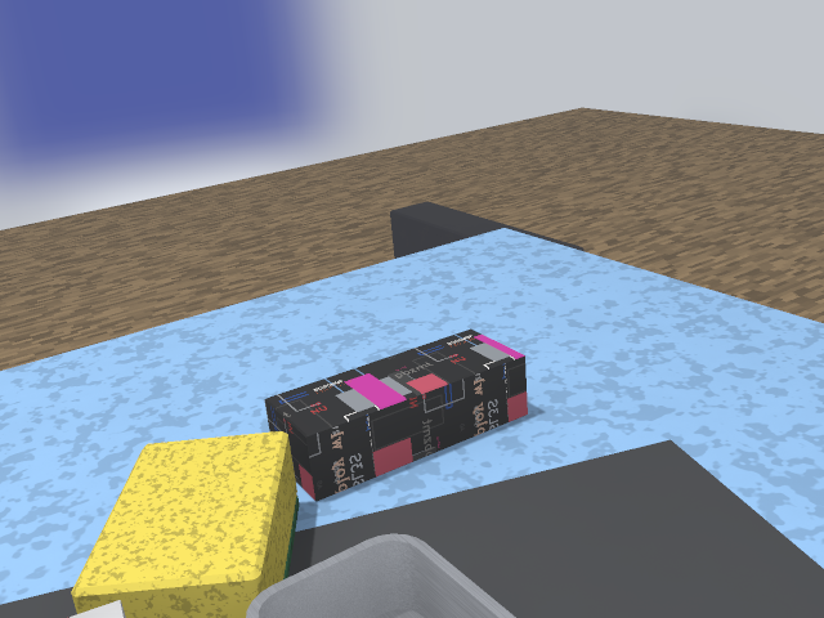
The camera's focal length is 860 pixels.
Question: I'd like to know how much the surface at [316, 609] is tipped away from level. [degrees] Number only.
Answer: 90

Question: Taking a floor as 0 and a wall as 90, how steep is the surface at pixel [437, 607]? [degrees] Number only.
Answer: 90

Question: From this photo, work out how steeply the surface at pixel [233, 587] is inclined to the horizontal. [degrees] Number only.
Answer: 88

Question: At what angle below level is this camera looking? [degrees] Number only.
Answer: 21

